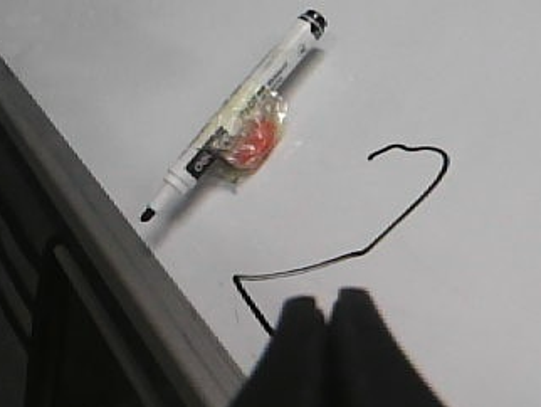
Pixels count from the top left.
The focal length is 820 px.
- Straight-line distance, the surface at (37, 179) to the surface at (205, 296)? Tell me briefly.
- Best guess: 18.5 cm.
- Which object has the greater depth, the surface at (343, 79) or the surface at (37, 179)? Tell me briefly.
- The surface at (37, 179), by depth.
- Compare the depth of the surface at (506, 204) and the surface at (214, 195). Which is farther? Answer in a sentence.
- The surface at (214, 195), it's more distant.
- distance from camera to the surface at (348, 278)? Answer in a sentence.
- I'd say 34.4 cm.
